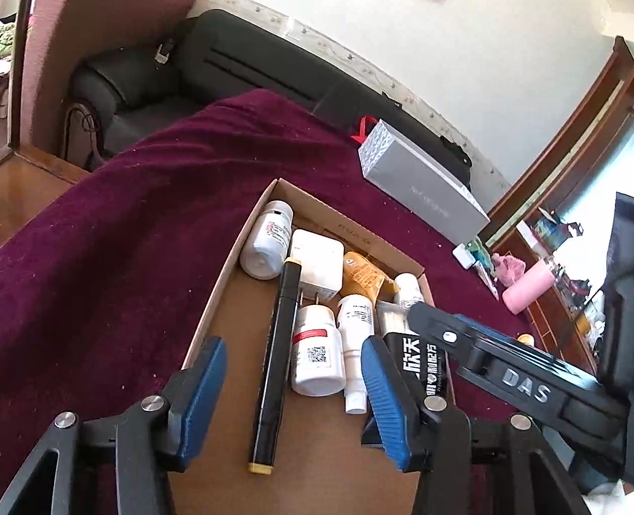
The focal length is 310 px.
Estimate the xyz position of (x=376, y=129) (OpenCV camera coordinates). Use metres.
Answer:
(0.131, -0.271, 0.610)

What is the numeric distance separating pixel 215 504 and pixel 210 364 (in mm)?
84

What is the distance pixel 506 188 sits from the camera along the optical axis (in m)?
1.80

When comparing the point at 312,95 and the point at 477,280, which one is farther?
the point at 312,95

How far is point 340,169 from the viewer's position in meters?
0.51

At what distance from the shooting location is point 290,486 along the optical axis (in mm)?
135

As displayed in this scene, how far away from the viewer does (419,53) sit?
1372 mm

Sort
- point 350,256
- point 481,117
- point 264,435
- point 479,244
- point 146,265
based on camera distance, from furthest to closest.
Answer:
point 481,117 > point 479,244 > point 350,256 > point 146,265 > point 264,435

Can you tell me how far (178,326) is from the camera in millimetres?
167

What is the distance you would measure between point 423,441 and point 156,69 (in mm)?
1438

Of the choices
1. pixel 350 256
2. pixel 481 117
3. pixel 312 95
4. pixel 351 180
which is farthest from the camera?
pixel 481 117

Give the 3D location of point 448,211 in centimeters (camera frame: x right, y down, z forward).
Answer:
(26.5, -9.3, 57.8)

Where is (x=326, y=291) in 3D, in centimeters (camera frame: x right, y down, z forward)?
(0.7, 2.5, 22.8)

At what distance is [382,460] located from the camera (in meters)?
0.18

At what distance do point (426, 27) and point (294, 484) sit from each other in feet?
6.20

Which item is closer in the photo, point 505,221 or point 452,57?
point 452,57

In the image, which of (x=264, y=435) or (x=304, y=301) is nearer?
(x=264, y=435)

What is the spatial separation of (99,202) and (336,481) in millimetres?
244

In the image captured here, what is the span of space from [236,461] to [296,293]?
0.11 meters

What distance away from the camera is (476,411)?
28.9 cm

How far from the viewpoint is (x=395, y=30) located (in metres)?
1.30

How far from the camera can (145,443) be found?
55 millimetres

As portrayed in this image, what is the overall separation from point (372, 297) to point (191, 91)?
1.40m
